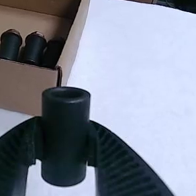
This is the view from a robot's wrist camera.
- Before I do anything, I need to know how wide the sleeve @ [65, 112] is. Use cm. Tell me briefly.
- The width across the sleeve @ [65, 112] works out to 2.0 cm.
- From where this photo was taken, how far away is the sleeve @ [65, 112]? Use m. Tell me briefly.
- The camera is separated from the sleeve @ [65, 112] by 0.119 m.
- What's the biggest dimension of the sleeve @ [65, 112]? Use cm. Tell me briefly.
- End to end, the sleeve @ [65, 112] spans about 4.2 cm.
